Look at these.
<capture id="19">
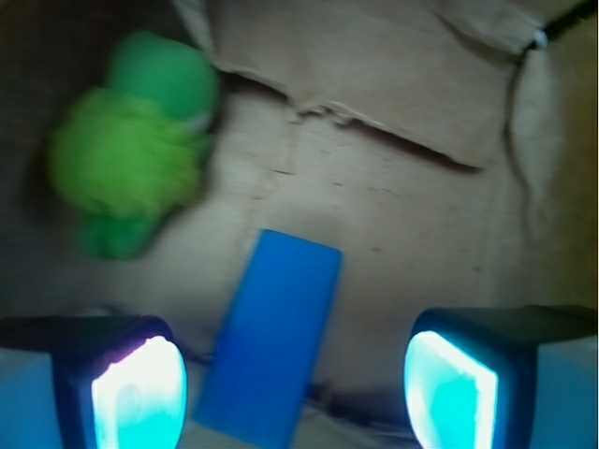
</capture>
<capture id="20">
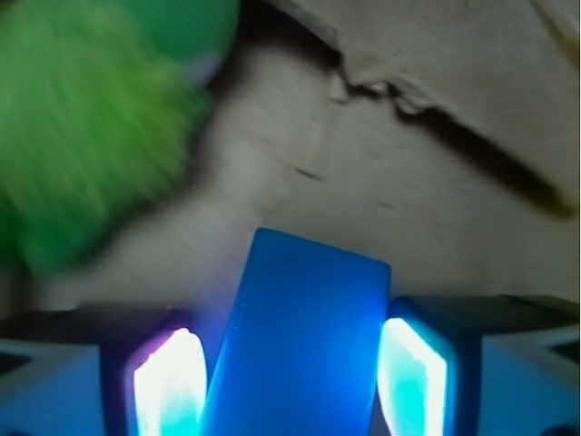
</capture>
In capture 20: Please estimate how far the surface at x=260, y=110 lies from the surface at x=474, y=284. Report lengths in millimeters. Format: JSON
{"estimate_mm": 84}
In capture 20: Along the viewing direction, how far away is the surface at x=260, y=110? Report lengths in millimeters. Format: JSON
{"estimate_mm": 91}
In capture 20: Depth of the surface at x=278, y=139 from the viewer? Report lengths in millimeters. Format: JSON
{"estimate_mm": 90}
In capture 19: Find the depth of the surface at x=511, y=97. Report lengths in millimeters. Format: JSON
{"estimate_mm": 132}
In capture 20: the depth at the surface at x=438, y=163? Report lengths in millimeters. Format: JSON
{"estimate_mm": 92}
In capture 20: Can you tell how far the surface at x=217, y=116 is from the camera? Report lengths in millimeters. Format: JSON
{"estimate_mm": 90}
